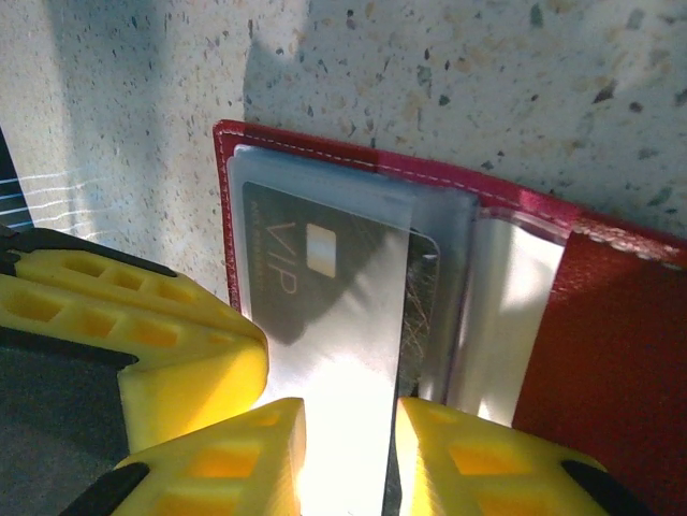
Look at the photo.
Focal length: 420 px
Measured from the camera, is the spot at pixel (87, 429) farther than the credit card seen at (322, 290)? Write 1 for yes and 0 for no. 0
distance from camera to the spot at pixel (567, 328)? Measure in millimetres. Roughly 67 mm.
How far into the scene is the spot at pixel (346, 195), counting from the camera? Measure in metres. Roughly 0.086 m.
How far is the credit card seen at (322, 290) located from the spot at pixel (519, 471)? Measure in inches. Roughly 2.1 in.
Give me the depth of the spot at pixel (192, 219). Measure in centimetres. Roughly 16.7 cm.
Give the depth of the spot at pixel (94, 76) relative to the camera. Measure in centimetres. Roughly 19.5 cm.
